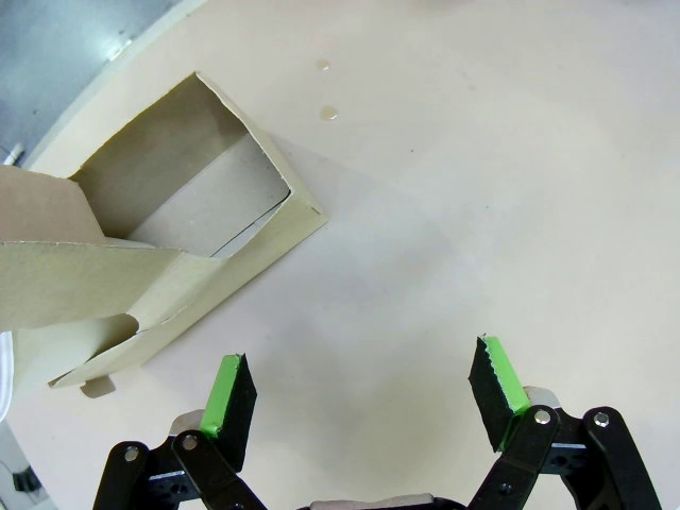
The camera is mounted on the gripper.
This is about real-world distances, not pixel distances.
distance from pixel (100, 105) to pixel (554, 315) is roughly 40.1 cm
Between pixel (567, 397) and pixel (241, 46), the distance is 35.1 cm.
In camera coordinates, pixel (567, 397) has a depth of 21.6 cm.
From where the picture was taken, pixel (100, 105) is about 28.2 cm away.
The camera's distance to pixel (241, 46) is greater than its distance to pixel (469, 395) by 3.7 cm.
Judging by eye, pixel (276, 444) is 24.2 cm from the camera.
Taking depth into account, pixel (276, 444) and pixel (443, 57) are 29.4 cm apart.
